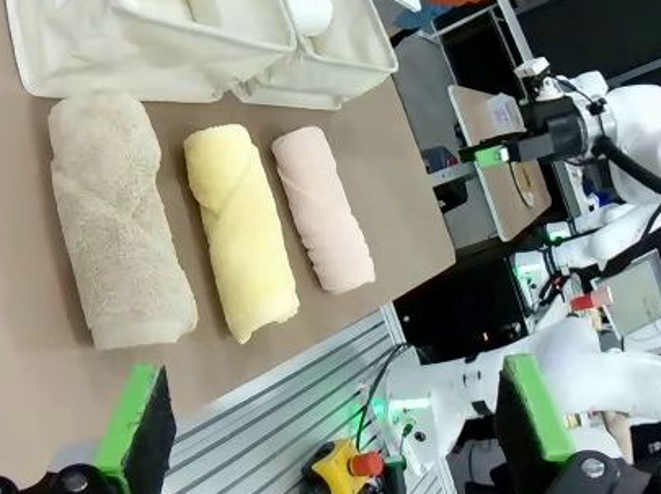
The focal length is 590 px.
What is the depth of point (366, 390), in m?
1.037
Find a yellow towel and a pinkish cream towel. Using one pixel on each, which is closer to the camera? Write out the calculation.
Yellow towel: pixel (224, 168), depth ≈ 58.6 cm
Pinkish cream towel: pixel (333, 240), depth ≈ 74.5 cm
Depths: 58.6 < 74.5
Closer to the camera: yellow towel
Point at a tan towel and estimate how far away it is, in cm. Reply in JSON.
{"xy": [134, 289], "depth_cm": 42.2}
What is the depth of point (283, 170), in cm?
75.3
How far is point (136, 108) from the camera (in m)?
0.484
